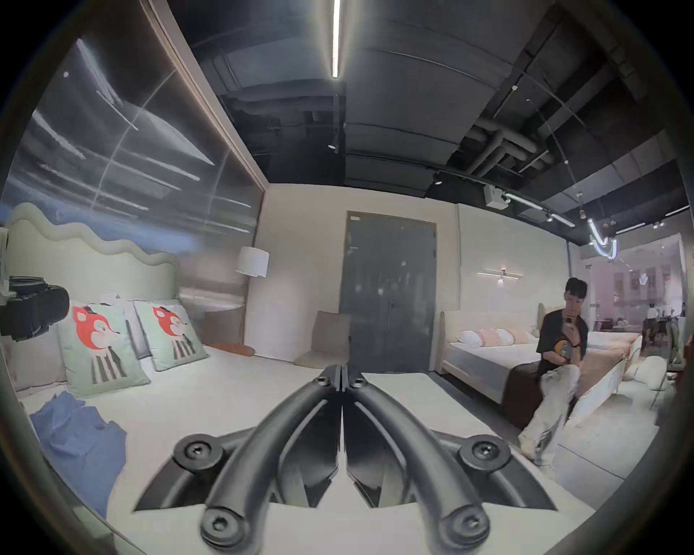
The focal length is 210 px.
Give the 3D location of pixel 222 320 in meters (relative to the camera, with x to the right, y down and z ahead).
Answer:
(-1.474, 0.499, 2.125)

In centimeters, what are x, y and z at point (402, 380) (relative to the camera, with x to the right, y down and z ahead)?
(34.4, 62.7, 114.1)

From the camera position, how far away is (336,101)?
56.71 inches

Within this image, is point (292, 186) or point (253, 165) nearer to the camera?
point (253, 165)

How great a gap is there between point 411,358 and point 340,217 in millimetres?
2363

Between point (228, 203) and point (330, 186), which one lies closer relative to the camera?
point (228, 203)

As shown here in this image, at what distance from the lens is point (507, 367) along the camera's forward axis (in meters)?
1.35

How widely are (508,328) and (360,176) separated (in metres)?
3.31

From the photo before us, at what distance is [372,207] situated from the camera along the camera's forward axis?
304.2 centimetres

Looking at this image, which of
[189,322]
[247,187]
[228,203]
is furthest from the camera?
[247,187]

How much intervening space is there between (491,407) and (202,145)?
3711mm

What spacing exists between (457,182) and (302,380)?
12.827 feet

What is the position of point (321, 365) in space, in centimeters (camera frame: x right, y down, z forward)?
(-20.3, 70.0, 155.6)

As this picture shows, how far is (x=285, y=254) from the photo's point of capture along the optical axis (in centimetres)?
291.3

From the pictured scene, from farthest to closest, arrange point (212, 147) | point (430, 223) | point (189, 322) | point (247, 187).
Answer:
point (430, 223)
point (247, 187)
point (212, 147)
point (189, 322)

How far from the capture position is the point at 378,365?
2.78 metres

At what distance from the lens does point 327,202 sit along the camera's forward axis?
3033 mm

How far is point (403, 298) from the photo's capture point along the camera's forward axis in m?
2.90

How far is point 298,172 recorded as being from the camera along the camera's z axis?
121.98 inches

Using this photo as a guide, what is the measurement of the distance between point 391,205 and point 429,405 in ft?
9.40

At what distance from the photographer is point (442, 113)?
1410mm

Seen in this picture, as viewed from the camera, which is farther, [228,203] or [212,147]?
[228,203]

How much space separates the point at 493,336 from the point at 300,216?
330.4cm
